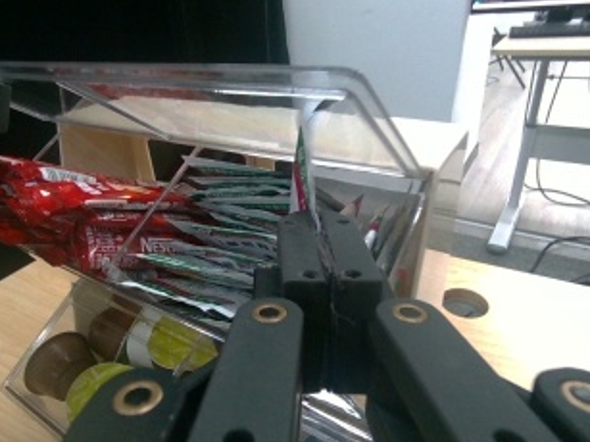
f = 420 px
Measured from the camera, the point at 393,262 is 162 mm away.
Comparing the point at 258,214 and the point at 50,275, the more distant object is the point at 50,275.
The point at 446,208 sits 201 mm from the camera.
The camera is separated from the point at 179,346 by 294 mm.
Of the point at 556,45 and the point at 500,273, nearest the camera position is the point at 500,273.
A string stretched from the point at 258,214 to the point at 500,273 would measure 394 mm.
